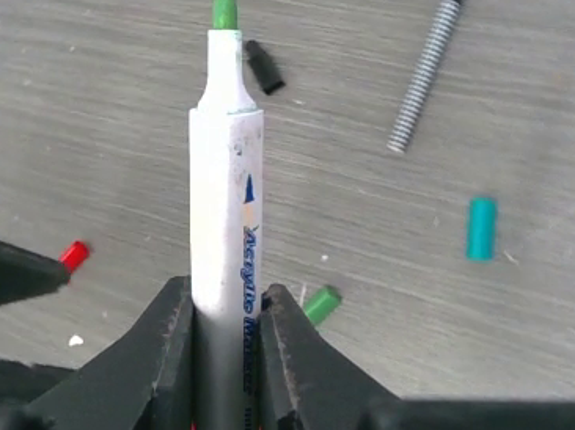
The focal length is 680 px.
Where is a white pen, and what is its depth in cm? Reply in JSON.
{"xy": [225, 124], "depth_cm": 11.2}
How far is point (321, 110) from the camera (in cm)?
38.6
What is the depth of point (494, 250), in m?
0.34
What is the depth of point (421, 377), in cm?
34.5
